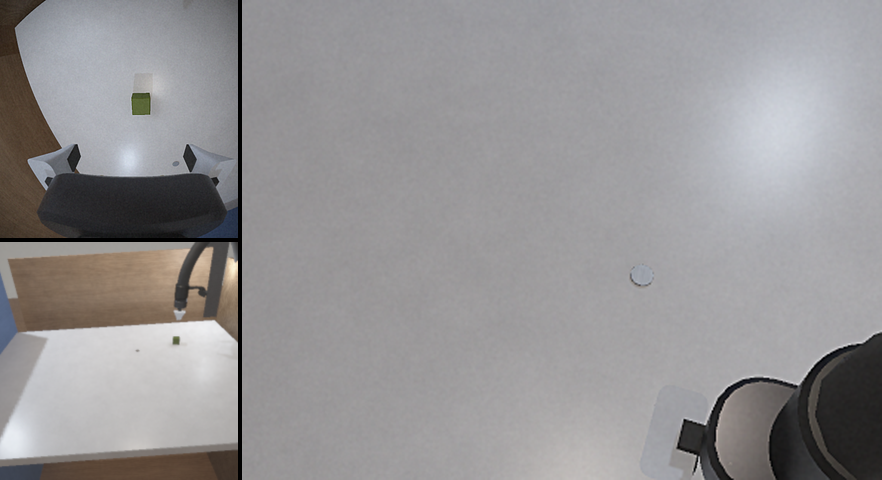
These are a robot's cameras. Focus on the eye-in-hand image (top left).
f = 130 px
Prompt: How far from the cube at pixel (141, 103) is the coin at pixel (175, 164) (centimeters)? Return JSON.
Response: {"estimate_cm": 20.9}

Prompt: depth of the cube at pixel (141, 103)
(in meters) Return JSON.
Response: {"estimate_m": 0.218}

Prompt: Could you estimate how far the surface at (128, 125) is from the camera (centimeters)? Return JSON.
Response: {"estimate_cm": 28.1}

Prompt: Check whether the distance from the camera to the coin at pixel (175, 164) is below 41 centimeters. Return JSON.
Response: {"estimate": true}

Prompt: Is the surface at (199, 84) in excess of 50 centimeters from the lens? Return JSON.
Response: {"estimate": false}

